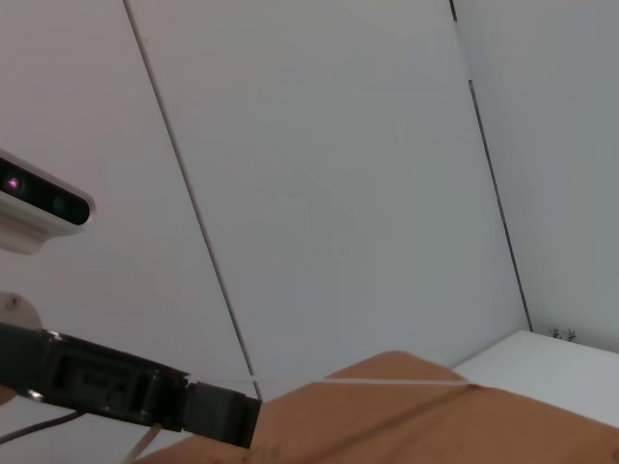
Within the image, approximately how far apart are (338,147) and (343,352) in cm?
27.4

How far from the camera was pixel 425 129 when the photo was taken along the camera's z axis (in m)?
0.97

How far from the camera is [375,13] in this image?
2.990 ft

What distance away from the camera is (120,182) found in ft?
2.62

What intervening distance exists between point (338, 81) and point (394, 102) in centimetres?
8.7

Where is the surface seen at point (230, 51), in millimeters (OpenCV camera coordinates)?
(-93, -213, 834)

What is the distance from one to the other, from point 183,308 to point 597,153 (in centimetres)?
52.0

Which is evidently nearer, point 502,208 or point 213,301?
point 213,301

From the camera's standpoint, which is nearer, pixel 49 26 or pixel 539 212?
pixel 49 26

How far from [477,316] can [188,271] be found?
44.5 cm

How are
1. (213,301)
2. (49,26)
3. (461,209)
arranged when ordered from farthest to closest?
1. (461,209)
2. (213,301)
3. (49,26)

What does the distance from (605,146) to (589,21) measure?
0.14 metres

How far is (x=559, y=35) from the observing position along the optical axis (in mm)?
829

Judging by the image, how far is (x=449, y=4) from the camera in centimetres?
95.9

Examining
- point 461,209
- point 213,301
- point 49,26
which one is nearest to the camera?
point 49,26

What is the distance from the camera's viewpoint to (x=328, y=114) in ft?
2.96

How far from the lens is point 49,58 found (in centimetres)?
74.8

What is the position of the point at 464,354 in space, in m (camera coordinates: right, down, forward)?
(0.226, 0.178, 1.045)

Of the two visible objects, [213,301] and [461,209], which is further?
[461,209]

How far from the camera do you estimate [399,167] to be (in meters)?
0.96

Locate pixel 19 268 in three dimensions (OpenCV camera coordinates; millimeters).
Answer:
(-310, 39, 763)

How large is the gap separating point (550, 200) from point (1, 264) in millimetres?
672

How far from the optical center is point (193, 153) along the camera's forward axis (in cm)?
83.0
